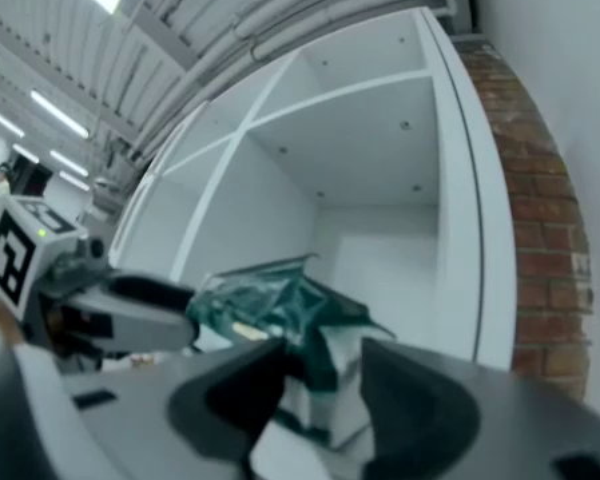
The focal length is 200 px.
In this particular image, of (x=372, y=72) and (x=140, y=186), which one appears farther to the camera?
(x=140, y=186)

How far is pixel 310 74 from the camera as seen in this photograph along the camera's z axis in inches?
15.84

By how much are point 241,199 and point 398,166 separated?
0.235 metres

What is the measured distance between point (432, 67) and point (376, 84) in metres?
0.061

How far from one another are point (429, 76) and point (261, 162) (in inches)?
10.04

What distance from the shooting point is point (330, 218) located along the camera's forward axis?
1.407 feet

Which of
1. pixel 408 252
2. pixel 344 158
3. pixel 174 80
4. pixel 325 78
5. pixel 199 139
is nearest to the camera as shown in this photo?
pixel 344 158

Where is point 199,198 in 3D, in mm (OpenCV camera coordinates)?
(-323, -133, 615)

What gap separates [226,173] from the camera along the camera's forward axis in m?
0.266

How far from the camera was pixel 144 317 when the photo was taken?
4.48 inches

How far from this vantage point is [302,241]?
0.413m

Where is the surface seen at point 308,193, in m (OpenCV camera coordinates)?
(0.016, -0.097, 0.410)

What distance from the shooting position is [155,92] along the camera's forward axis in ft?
5.678

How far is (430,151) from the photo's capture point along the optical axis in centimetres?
21.7

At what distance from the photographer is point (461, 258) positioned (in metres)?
0.084

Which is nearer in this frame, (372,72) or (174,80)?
(372,72)

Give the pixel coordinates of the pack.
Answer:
(287, 306)

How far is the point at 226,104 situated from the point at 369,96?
61.1cm
